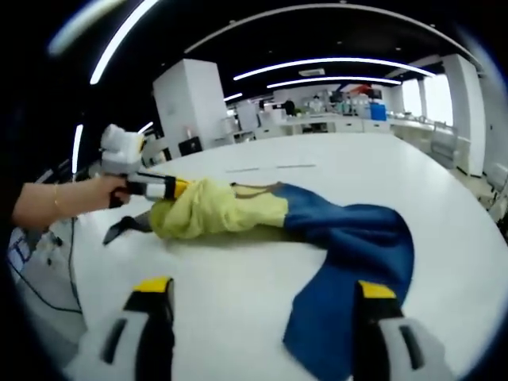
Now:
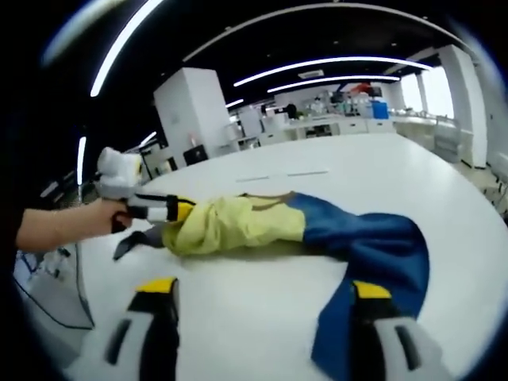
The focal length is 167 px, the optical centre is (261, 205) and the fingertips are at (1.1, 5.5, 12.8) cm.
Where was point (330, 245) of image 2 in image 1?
[310, 232]
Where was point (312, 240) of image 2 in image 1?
[292, 226]
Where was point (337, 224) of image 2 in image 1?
[320, 212]
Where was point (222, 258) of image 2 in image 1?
[206, 242]
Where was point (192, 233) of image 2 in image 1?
[178, 217]
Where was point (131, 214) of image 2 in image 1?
[129, 190]
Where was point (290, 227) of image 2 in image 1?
[272, 213]
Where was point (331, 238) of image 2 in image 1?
[311, 225]
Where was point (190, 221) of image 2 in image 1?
[176, 206]
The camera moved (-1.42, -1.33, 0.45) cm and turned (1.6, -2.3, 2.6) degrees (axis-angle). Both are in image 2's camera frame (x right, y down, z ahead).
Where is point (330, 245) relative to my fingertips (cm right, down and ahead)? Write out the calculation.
In image 1: (310, 232)
Lens distortion: too large to triangulate
Depth ≈ 18.8 cm
Right of the camera ≈ 8.5 cm
Down from the camera ≈ 4.9 cm
From the fingertips = (right, down, depth) − fingertips = (8.5, 4.9, 18.8) − (1.1, 5.5, 12.8) = (7.4, -0.6, 6.0) cm
Would the fingertips close on that exact spot? no
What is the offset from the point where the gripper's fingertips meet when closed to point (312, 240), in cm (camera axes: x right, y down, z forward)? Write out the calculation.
In image 1: (292, 226)
Lens distortion: too large to triangulate
Depth ≈ 19.8 cm
Right of the camera ≈ 6.3 cm
Down from the camera ≈ 4.4 cm
From the fingertips = (right, down, depth) − fingertips = (6.3, 4.4, 19.8) − (1.1, 5.5, 12.8) = (5.2, -1.1, 7.0) cm
Would the fingertips close on that exact spot? no
